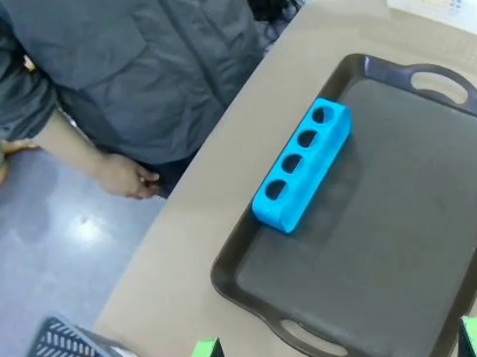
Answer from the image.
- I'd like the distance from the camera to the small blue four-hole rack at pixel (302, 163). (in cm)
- 49.4 cm.
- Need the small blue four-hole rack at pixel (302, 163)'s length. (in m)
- 0.174 m.
